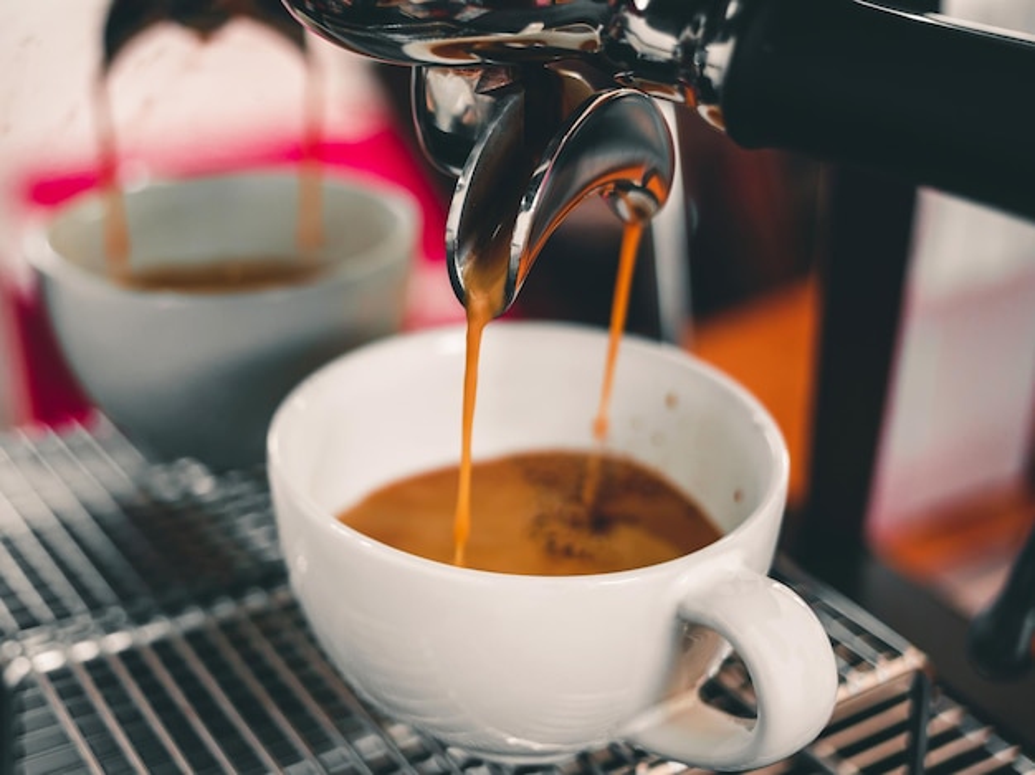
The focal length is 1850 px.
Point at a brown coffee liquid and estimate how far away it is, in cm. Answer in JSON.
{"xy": [541, 514], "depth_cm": 37.3}
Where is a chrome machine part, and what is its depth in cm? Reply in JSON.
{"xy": [551, 182], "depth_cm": 28.5}
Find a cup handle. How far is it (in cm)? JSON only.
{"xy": [769, 668], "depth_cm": 30.3}
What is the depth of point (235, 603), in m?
0.39
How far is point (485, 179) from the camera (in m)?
0.29
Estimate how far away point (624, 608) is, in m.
0.31
